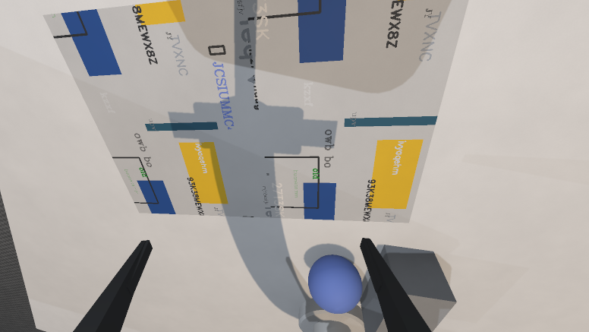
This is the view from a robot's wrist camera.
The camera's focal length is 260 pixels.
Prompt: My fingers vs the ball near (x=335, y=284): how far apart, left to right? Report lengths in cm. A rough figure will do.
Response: Taken left-right from the claw, the ball near (x=335, y=284) is located 7 centimeters right.

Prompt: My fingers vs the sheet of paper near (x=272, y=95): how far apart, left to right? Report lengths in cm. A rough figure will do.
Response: Taken left-right from the claw, the sheet of paper near (x=272, y=95) is located 1 centimeter right.

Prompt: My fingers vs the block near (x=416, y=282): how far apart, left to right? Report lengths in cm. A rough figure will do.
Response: Taken left-right from the claw, the block near (x=416, y=282) is located 15 centimeters right.

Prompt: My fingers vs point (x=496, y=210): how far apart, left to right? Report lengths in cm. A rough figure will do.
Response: Taken left-right from the claw, point (x=496, y=210) is located 21 centimeters right.

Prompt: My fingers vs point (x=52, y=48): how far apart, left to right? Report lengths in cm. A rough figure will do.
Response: Taken left-right from the claw, point (x=52, y=48) is located 17 centimeters left.

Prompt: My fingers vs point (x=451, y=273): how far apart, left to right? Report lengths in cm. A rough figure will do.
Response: Taken left-right from the claw, point (x=451, y=273) is located 21 centimeters right.

